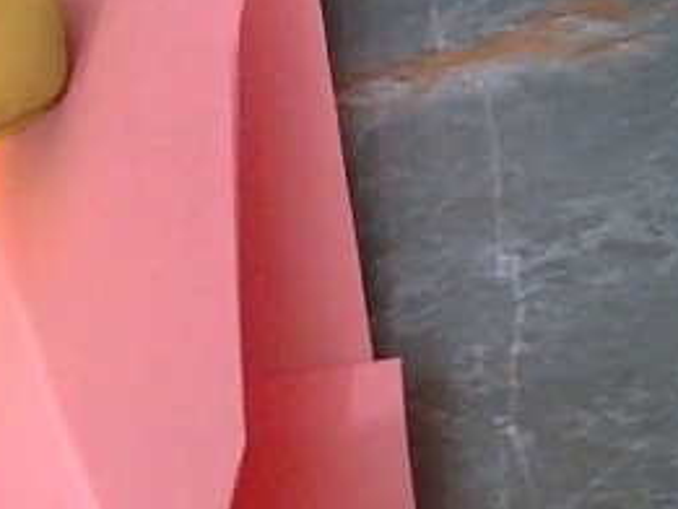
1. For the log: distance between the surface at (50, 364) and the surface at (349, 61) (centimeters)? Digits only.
5
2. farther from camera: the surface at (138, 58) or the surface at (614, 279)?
surface at (138, 58)
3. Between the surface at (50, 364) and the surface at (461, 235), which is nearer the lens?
surface at (461, 235)
